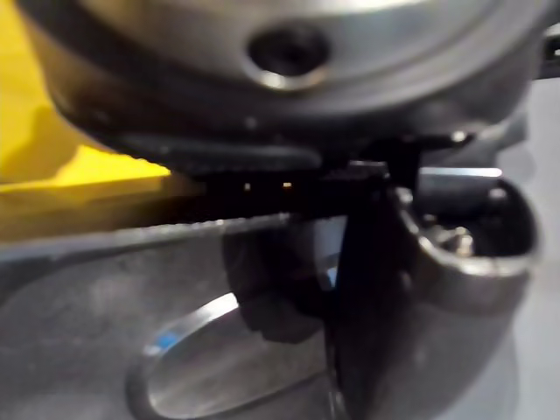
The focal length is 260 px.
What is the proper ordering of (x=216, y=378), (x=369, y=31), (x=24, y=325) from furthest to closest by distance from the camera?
1. (x=216, y=378)
2. (x=24, y=325)
3. (x=369, y=31)

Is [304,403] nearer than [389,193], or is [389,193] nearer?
[389,193]

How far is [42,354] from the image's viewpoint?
72mm

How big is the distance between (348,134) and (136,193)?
6.2cm

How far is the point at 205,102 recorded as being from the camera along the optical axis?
51 mm

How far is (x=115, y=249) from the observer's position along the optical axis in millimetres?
74

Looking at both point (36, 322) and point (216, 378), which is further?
point (216, 378)

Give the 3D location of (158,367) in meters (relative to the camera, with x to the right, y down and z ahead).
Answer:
(-0.044, 0.047, 0.087)

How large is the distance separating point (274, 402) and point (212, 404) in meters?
0.024

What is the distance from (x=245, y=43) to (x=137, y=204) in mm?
51

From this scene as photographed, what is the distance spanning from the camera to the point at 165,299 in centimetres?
8.5

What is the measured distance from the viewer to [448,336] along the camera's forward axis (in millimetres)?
51

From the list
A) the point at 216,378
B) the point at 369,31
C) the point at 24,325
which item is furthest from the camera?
the point at 216,378

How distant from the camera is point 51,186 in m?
0.087

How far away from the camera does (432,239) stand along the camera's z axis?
1.82 inches

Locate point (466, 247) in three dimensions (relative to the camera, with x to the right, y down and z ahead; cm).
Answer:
(3.2, 0.4, 4.8)

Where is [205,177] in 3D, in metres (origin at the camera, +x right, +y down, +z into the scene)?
(-0.027, -0.015, 0.079)

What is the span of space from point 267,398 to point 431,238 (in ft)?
0.299

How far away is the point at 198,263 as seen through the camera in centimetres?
8.5

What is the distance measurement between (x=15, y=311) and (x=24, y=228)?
23 mm

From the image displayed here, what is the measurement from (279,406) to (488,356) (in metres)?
0.080

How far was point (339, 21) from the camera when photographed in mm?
45

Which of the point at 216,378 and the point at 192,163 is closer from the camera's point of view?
the point at 192,163
